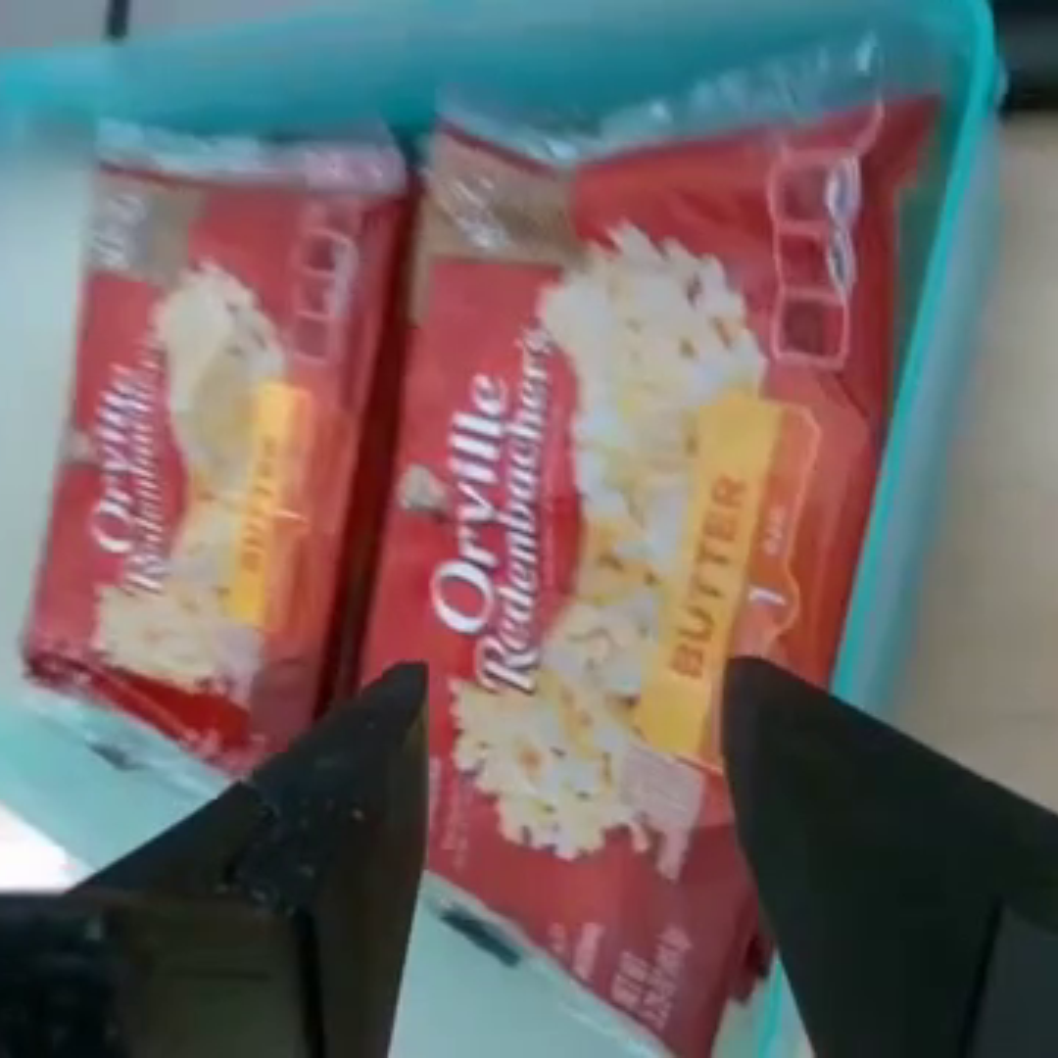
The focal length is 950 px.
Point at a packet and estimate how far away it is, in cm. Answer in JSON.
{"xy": [245, 221], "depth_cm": 23.5}
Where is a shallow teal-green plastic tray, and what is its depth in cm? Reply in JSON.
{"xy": [336, 69], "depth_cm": 19.1}
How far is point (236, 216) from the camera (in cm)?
23.7
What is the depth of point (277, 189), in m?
0.23
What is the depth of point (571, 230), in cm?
17.6
